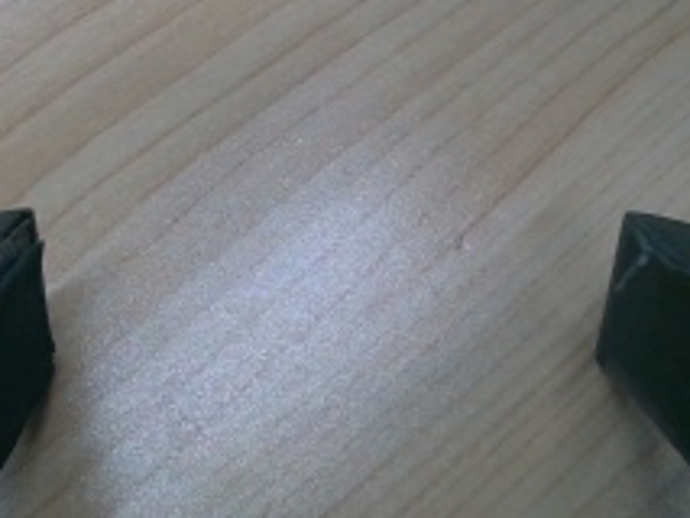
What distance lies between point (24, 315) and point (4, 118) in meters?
0.050

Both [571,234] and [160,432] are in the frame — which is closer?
[160,432]

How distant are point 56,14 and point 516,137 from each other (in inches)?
3.42

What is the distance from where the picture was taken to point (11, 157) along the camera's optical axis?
4.48 inches

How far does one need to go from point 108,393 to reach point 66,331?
12 mm

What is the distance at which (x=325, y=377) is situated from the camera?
104 mm

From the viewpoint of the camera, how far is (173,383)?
0.333 ft

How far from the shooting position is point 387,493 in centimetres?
9.9

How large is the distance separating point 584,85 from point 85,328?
0.317ft

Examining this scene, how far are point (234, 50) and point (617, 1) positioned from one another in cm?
7.5

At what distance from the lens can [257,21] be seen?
0.131 metres

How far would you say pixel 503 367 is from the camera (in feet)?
0.355

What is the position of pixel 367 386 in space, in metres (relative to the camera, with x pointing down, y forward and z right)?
(0.019, 0.105, 0.003)

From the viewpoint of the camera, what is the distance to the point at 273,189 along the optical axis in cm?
11.6

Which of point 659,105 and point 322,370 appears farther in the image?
point 659,105

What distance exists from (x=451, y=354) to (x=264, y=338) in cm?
2.8

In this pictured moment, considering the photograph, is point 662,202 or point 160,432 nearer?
point 160,432

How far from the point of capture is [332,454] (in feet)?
0.328

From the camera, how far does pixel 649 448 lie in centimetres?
10.6

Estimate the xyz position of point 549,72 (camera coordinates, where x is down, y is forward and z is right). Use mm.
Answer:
(-34, 132, 37)

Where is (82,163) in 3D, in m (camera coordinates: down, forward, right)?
(-0.016, 0.115, -0.044)
